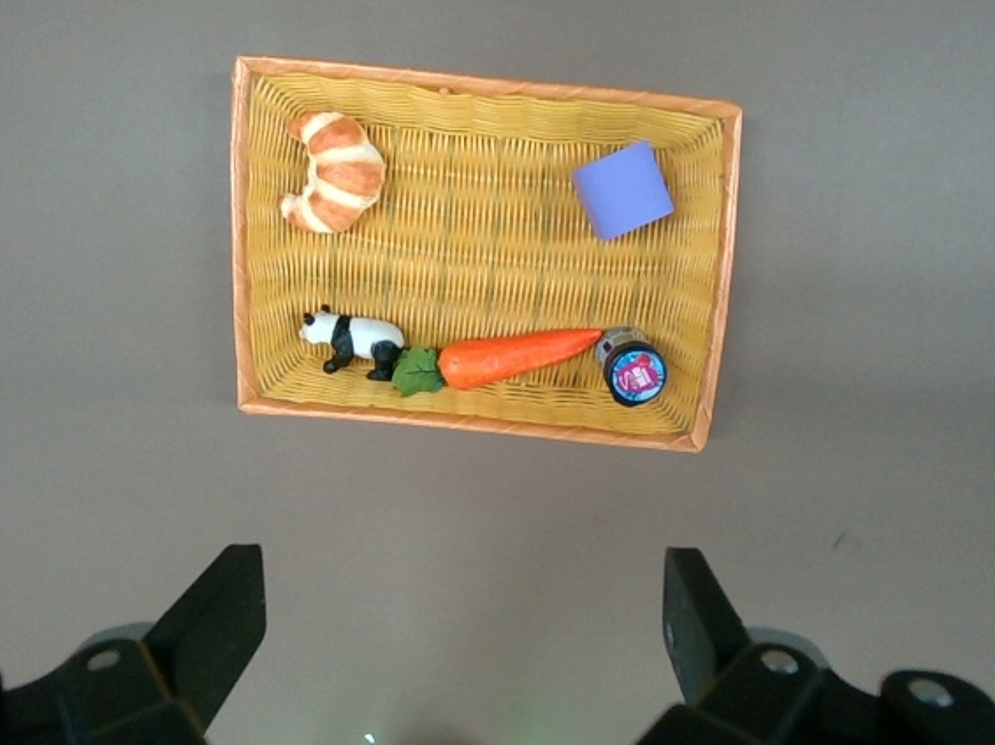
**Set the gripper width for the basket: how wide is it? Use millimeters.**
It's about 281 mm across.

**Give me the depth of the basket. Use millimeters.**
604 mm from the camera.

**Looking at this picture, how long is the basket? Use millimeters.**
398 mm.

